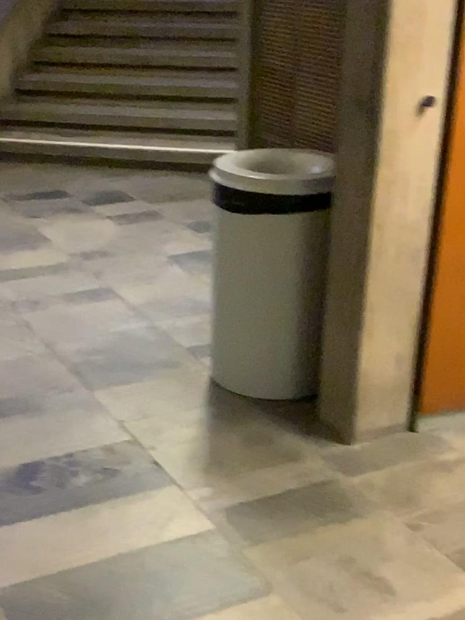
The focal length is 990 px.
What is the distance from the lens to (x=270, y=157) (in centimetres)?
346

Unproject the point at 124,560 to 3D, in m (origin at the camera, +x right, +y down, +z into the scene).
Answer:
(-0.26, 0.62, 2.41)

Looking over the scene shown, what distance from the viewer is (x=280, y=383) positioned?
3.24 metres

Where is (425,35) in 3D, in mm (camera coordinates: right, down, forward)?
(487, -691, 2623)

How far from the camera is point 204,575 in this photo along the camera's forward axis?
7.76ft

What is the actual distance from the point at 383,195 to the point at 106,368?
48.9 inches

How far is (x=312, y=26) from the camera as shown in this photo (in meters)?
3.56

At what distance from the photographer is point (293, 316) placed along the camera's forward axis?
316cm

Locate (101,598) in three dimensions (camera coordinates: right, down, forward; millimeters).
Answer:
(-305, 673, 2263)

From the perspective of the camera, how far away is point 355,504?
2.69 metres

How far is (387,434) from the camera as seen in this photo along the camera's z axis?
119 inches

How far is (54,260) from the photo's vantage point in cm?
463

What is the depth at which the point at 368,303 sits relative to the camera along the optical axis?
2843 millimetres
